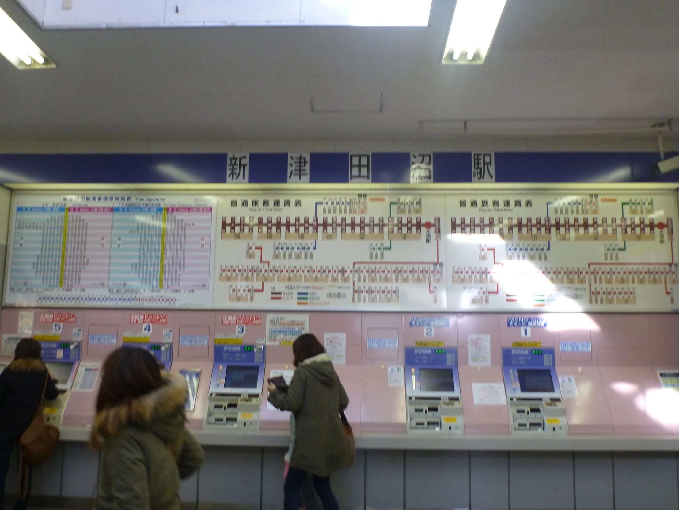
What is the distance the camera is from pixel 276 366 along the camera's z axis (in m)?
3.79

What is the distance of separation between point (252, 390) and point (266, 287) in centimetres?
81

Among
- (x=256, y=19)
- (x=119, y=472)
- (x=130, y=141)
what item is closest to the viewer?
(x=119, y=472)

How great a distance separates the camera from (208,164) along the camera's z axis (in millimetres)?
3896

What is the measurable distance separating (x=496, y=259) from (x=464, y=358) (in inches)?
32.3

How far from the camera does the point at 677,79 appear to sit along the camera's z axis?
117 inches

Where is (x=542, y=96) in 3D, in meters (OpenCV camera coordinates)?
(1.35, -1.05, 3.21)

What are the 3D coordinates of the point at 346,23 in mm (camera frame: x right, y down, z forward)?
(36, -1162, 2434)

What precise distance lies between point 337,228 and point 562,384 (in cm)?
209

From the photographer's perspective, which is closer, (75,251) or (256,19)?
(256,19)

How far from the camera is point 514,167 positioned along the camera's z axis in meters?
3.79

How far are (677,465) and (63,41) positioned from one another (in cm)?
483

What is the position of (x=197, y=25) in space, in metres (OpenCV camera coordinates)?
(-0.72, -1.16, 2.45)

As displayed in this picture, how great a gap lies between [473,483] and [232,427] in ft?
5.89

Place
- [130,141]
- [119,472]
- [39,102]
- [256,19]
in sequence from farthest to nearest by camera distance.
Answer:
[130,141] → [39,102] → [256,19] → [119,472]

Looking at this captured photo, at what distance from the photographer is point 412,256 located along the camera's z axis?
3881 mm

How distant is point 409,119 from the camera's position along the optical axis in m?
3.54

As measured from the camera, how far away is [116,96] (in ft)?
10.7

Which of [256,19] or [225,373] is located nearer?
[256,19]

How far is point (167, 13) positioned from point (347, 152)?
1.75 meters

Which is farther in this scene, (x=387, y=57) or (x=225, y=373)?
(x=225, y=373)

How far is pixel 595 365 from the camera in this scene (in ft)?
12.2

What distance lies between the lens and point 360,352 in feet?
12.4
